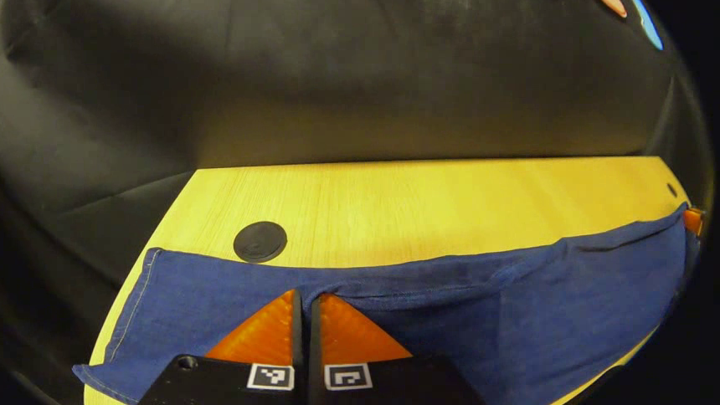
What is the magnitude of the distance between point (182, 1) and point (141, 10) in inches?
1.98

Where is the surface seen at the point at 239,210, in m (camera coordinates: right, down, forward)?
(-0.118, 0.010, 0.246)

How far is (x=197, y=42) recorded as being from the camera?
170 mm

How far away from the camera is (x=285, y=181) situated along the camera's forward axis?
0.920 ft

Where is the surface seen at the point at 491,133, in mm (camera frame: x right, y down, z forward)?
(162, -88, 285)

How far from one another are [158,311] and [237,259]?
0.086 m

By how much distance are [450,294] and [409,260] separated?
0.174 feet

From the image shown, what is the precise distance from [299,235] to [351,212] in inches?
2.10

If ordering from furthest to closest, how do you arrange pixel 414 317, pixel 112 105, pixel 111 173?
pixel 111 173, pixel 112 105, pixel 414 317

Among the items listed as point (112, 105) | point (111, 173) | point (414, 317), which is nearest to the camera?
point (414, 317)

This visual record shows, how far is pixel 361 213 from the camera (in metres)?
0.246

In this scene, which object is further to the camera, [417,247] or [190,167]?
[190,167]

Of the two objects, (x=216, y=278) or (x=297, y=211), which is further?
(x=297, y=211)

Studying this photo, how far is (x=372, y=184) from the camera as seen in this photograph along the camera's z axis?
0.277 metres

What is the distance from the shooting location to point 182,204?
251 mm

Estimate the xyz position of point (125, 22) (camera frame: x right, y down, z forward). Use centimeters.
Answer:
(-22.3, -20.4, 12.5)

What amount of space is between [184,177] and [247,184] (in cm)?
10.2

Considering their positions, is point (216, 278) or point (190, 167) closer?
point (216, 278)

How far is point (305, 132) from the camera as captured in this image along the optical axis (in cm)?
26.9

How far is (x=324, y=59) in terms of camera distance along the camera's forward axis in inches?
8.15

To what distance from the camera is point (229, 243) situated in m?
0.215

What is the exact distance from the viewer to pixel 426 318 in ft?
0.501

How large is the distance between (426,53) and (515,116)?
14.3cm
